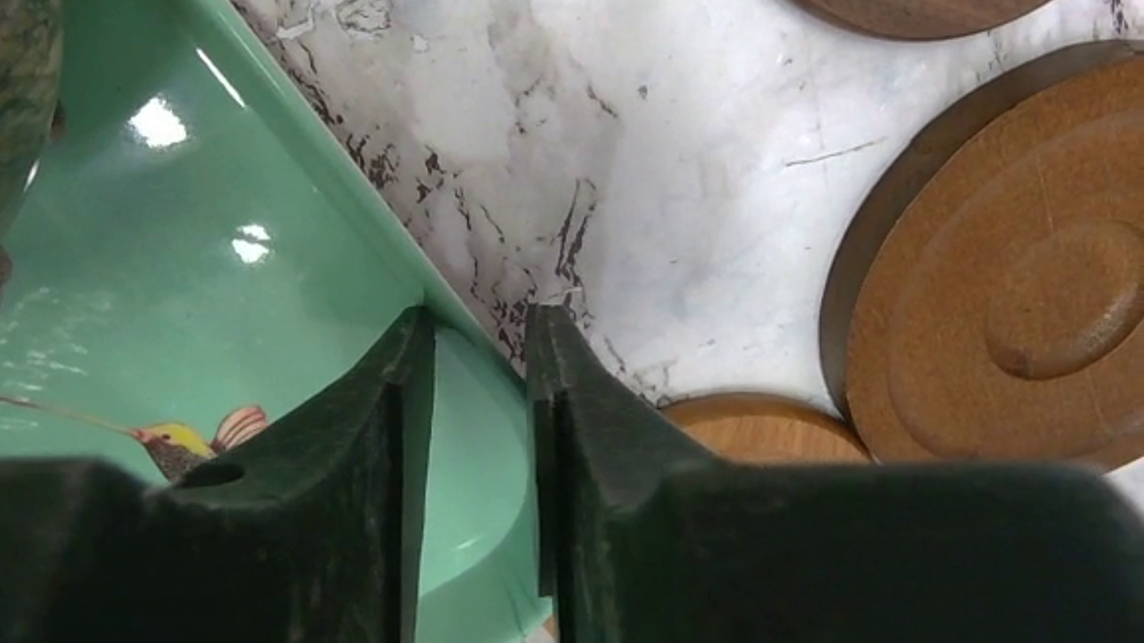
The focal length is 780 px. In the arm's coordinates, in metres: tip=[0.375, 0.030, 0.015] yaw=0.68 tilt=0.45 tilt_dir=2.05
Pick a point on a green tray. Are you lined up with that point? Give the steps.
Green tray: at (214, 262)
Where the gripper would land: (475, 294)
Error right in the picture ~ -0.048 m
Error up in the picture ~ 0.012 m
Picture right, in the arm's axes = (cos(yaw), sin(yaw)) = (cos(0.68), sin(0.68)) = (0.778, 0.629)
Picture up, in the arm's axes = (-sin(yaw), cos(yaw)) = (-0.629, 0.778)
Move = error right * picture right + error up * picture up = -0.048 * (0.778, 0.629) + 0.012 * (-0.629, 0.778) = (-0.045, -0.021) m
Goal = tip + move = (0.375, 0.030) + (-0.045, -0.021) = (0.330, 0.009) m
Length of the move = sqrt((-0.045)**2 + (-0.021)**2) = 0.050 m
Lined up (within 0.02 m)? 0.050 >= 0.02, so no
